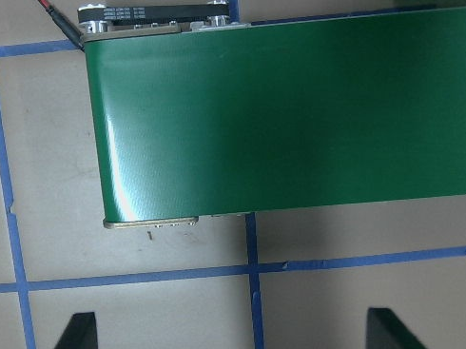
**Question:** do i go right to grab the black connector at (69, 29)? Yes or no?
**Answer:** No.

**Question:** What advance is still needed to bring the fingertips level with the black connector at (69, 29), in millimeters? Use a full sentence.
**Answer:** The along-axis distance from the fingertips to the black connector at (69, 29) works out to 270 mm.

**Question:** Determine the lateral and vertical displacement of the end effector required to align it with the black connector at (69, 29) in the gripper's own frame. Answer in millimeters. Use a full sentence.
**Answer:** The alignment correction needed for the black connector at (69, 29) in the gripper's own frame is 130 mm to the left and 152 mm up.

